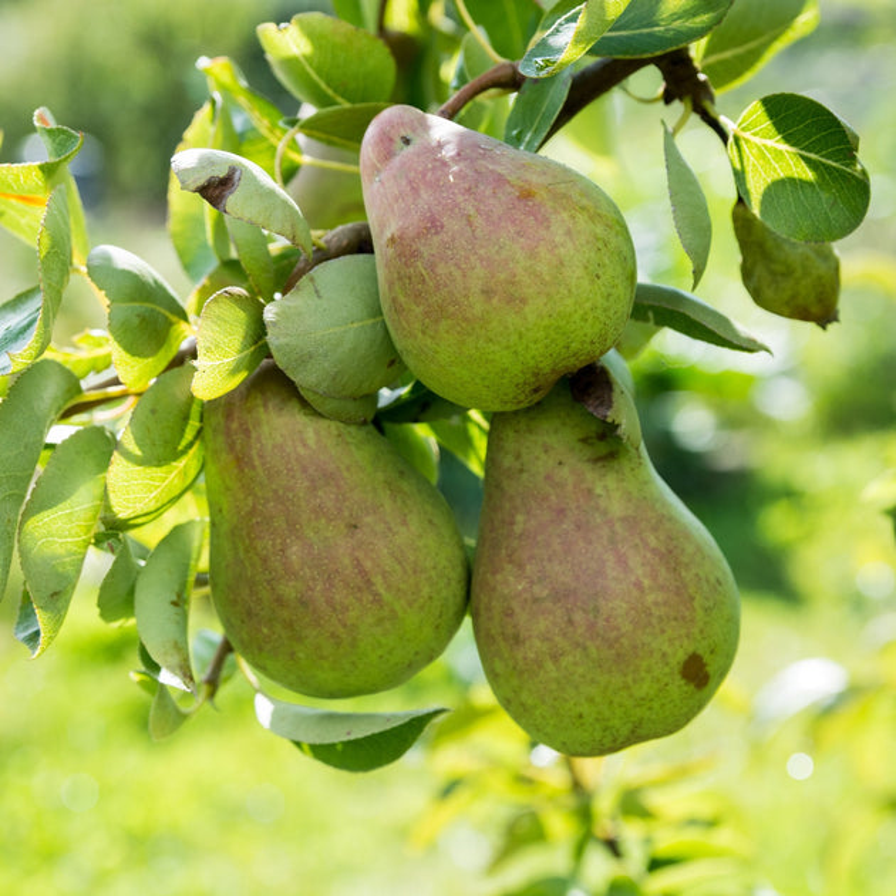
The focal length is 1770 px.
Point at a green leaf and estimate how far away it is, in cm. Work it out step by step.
Location: (61, 524)
Edges: (33, 654), (87, 427)
Apparent size = √((87 - 33)² + (654 - 427)²) = 233 px
True size ≈ 6.1 cm
Distance from the camera = focal length × true size / apparent size = 1770 × 6.1 / 233 = 46.3 cm
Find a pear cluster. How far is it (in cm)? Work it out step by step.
Location: (552, 470)
Edges: (376, 123), (546, 743)
Apparent size = √((546 - 376)² + (743 - 123)²) = 643 px
True size ≈ 17.6 cm
Distance from the camera = focal length × true size / apparent size = 1770 × 17.6 / 643 = 48.4 cm
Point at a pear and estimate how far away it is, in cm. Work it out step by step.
Location: (593, 579)
Edges: (556, 386), (630, 744)
Apparent size = √((630 - 556)² + (744 - 386)²) = 366 px
True size ≈ 10.1 cm
Distance from the camera = focal length × true size / apparent size = 1770 × 10.1 / 366 = 48.8 cm
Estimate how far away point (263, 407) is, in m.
0.495
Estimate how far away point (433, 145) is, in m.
0.465
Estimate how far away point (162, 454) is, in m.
0.477
